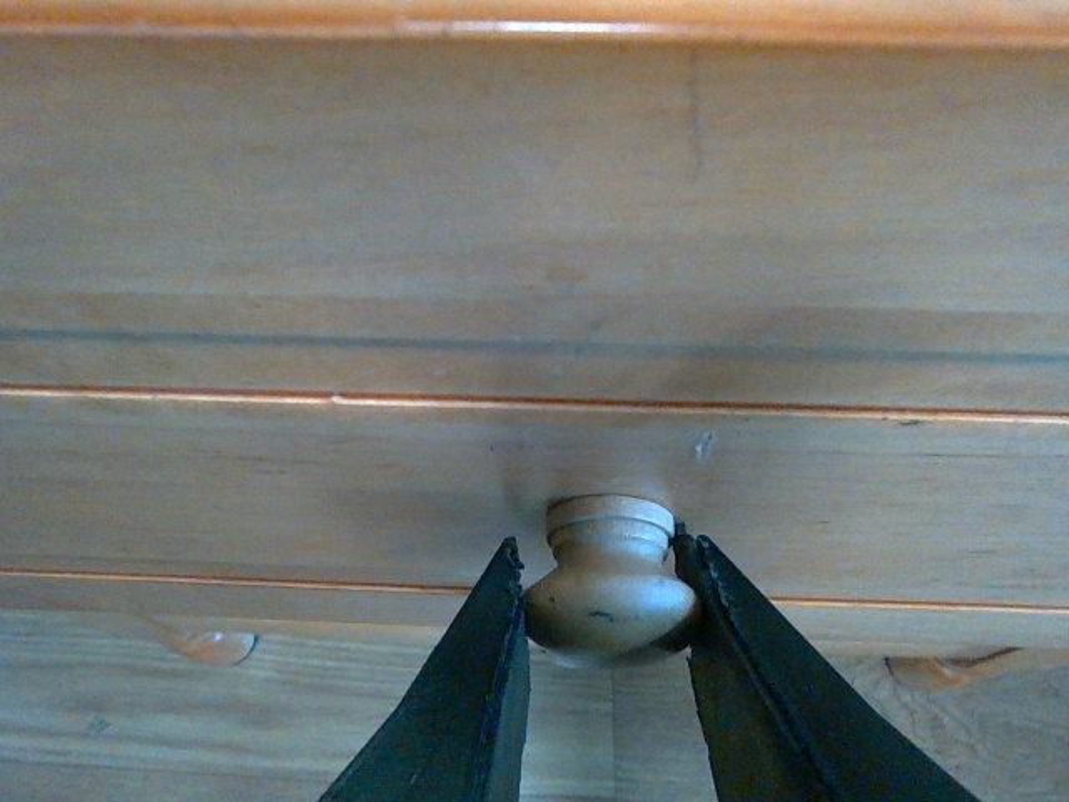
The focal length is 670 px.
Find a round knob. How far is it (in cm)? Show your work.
Location: (607, 609)
Edge pixels: (600, 495), (617, 664)
Apparent size = √((617 − 600)² + (664 − 495)²) = 170 px
Real size ≈ 2.2 cm
Depth = focal length × real size ÷ apparent size = 670 × 2.2 ÷ 170 = 8.7 cm
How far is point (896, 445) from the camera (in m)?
0.072
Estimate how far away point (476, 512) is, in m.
0.094
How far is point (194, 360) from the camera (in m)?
0.065
